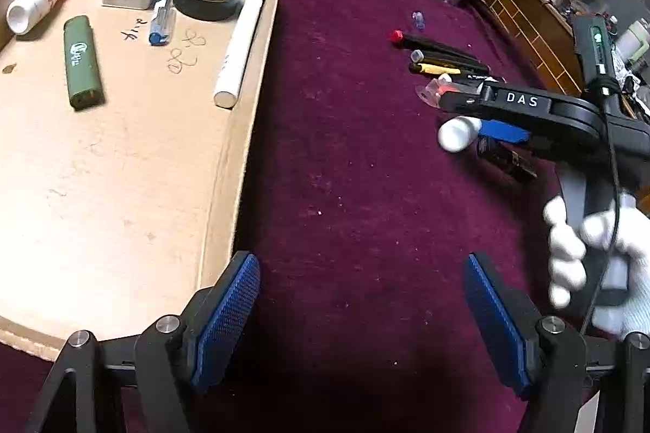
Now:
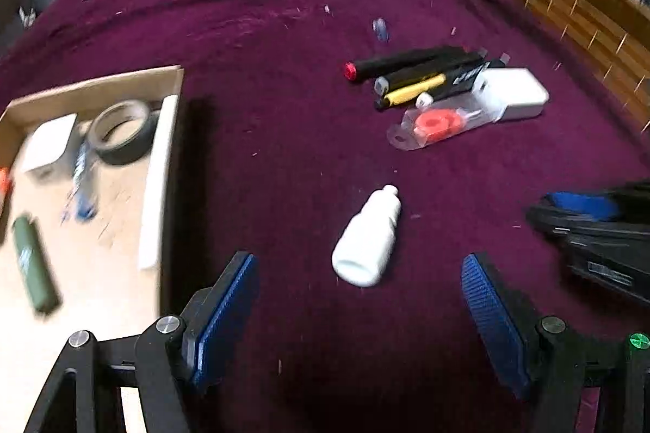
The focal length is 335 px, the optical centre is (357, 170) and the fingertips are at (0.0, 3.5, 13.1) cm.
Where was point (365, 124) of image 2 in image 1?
[399, 76]
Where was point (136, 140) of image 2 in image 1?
[224, 5]
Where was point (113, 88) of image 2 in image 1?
out of view
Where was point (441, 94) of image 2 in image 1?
[458, 80]
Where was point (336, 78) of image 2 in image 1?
[382, 37]
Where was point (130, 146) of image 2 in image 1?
[218, 7]
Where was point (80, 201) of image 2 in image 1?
[157, 27]
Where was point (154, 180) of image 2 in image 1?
[239, 38]
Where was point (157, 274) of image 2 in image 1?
[235, 108]
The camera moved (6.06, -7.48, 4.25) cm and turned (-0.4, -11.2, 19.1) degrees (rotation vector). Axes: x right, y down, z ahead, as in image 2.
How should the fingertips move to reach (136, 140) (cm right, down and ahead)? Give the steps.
Same point in image 1: (224, 5)
Lens distortion: too large to triangulate
Estimated depth ≈ 19.6 cm
Right of the camera ≈ -15.4 cm
Down from the camera ≈ -2.1 cm
Offset = (right, down, depth) − fingertips = (-15.4, -2.1, 19.6) − (0.0, 3.5, 13.1) = (-15.4, -5.6, 6.5) cm
If I closed now, would that point be between the fingertips? no
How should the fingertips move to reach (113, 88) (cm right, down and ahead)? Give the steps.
Same point in image 1: out of view, so can't triangulate
Estimated depth ≈ 20.5 cm
Right of the camera ≈ -19.1 cm
Down from the camera ≈ -6.4 cm
Offset = (right, down, depth) − fingertips = (-19.1, -6.4, 20.5) − (0.0, 3.5, 13.1) = (-19.1, -9.9, 7.4) cm
If I closed now, would that point be between the fingertips? no
